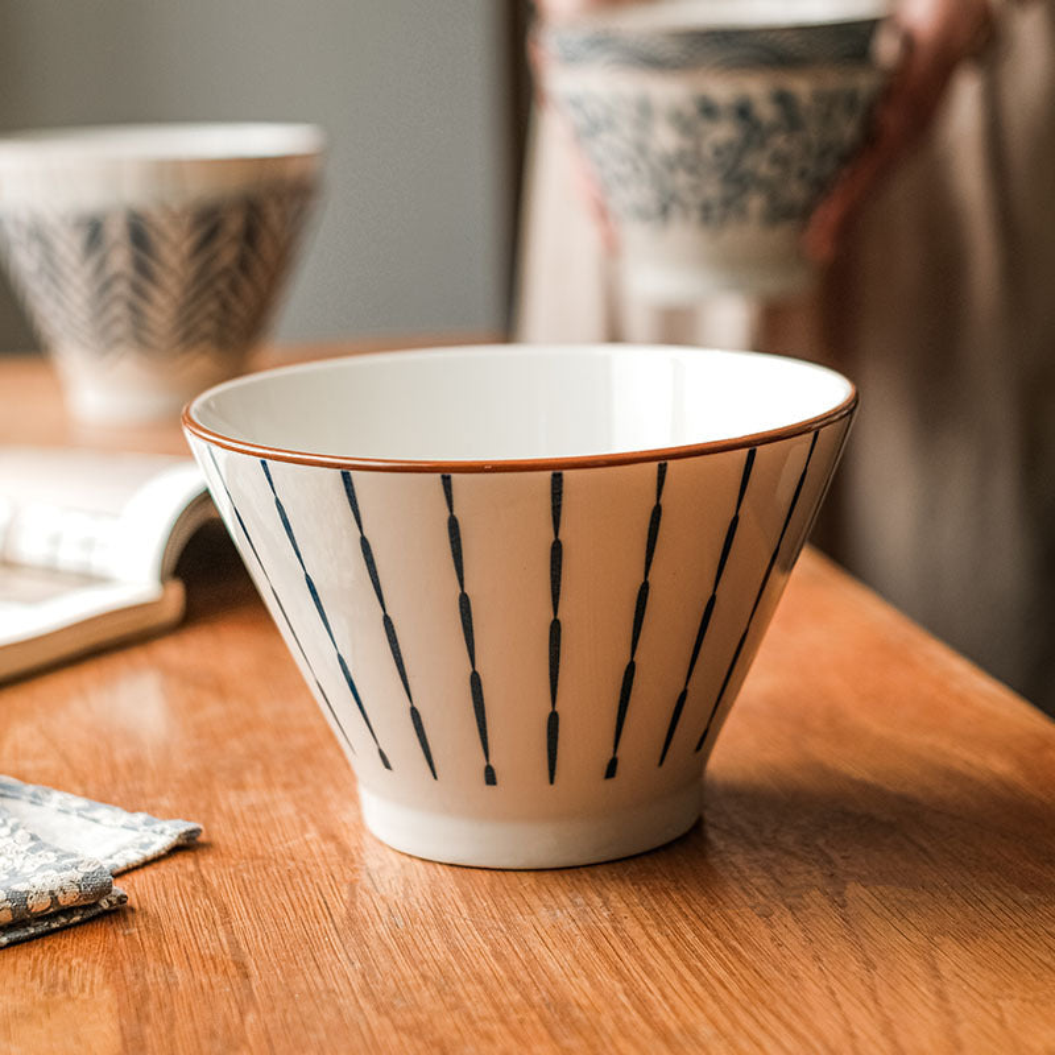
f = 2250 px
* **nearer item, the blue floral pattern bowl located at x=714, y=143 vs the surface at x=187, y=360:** blue floral pattern bowl located at x=714, y=143
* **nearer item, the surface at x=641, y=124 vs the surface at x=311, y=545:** surface at x=311, y=545
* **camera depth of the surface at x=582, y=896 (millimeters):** 614
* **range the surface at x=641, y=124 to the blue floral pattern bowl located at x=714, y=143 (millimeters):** 34
